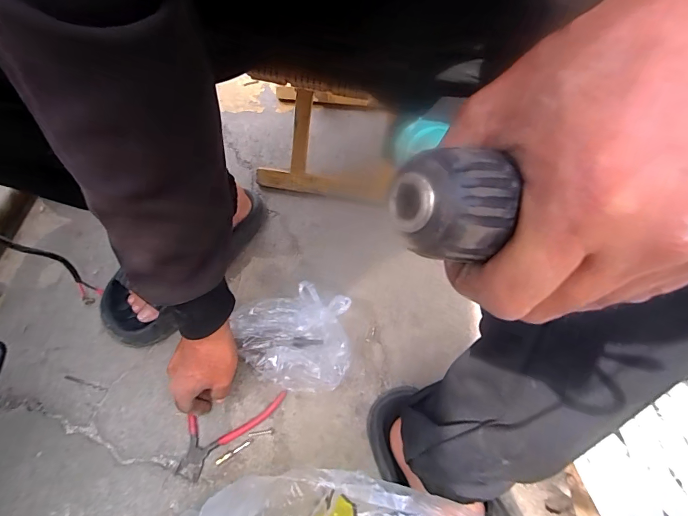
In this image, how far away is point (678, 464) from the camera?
36.3 cm

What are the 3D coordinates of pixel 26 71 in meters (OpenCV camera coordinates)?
(-0.177, -0.104, 0.210)

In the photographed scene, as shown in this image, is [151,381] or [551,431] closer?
[551,431]

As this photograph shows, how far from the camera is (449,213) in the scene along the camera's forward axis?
114 millimetres

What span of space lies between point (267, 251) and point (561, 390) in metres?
0.451

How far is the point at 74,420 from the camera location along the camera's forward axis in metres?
0.493

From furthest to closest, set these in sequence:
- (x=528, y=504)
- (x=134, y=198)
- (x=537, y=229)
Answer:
1. (x=528, y=504)
2. (x=134, y=198)
3. (x=537, y=229)

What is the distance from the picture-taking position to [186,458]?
0.478 meters

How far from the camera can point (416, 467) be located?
367mm

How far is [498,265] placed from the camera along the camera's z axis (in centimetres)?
12.7

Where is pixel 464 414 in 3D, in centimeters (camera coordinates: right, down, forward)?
(11.4, 14.9, 37.3)

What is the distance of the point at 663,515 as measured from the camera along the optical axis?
34.2 centimetres

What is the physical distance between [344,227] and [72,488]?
19.56 inches

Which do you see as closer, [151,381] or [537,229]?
[537,229]

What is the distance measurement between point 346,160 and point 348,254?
0.571 feet

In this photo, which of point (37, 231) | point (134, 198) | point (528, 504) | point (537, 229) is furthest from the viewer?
point (37, 231)

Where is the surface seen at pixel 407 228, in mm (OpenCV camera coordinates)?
(20, -9, 122)

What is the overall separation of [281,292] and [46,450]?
0.346 meters

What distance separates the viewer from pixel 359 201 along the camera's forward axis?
669 mm

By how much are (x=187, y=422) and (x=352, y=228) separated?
0.370 metres

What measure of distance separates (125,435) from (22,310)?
250 mm

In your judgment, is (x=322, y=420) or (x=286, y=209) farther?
(x=286, y=209)

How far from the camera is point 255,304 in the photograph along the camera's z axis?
552 millimetres
